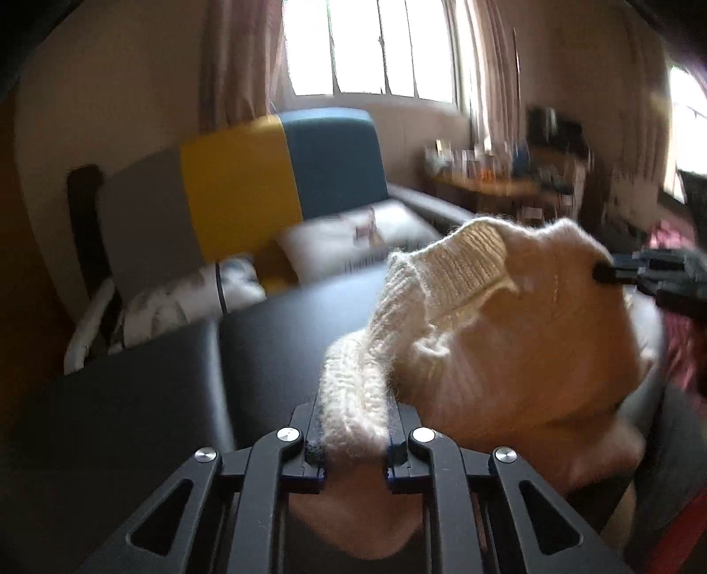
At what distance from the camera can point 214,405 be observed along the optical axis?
0.293m

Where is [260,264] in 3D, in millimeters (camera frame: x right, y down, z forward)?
(-326, -157, 914)

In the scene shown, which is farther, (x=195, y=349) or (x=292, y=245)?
(x=292, y=245)

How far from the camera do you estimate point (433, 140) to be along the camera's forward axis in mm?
1281

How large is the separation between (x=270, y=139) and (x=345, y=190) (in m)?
0.343

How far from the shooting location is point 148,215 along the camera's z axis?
67.9 cm

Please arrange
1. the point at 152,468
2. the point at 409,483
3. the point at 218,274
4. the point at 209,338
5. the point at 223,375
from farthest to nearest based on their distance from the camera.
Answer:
the point at 218,274, the point at 209,338, the point at 223,375, the point at 152,468, the point at 409,483

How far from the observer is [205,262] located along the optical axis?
826 millimetres

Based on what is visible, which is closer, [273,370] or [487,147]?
[273,370]

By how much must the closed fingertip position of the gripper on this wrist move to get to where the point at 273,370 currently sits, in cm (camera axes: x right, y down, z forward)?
(-10.2, 4.5, 20.6)

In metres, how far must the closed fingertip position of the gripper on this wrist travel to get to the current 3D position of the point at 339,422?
0.053

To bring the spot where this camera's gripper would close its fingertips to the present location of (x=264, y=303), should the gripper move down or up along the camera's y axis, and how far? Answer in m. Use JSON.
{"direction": "up", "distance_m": 0.044}

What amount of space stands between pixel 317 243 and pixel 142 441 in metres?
0.694

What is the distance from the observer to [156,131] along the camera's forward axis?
26.83 inches

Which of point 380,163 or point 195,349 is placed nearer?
point 195,349

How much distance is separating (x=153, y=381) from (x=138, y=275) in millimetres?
643

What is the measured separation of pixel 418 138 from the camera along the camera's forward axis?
1245mm

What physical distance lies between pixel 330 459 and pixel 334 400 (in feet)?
0.065

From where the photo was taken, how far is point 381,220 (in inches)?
34.62

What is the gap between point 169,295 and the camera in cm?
65.4

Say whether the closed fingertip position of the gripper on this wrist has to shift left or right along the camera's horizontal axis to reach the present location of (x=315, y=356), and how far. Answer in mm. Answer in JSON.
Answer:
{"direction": "left", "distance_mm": 48}

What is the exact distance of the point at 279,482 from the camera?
0.057m

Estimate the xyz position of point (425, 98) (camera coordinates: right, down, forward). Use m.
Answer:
(0.428, -1.228, 1.190)

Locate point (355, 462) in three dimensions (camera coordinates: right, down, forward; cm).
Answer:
(0.1, 4.7, 7.3)

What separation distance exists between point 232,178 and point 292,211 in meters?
0.249

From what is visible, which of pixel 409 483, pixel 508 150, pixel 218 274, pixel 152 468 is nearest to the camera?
pixel 409 483

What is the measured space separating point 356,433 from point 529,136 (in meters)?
2.548
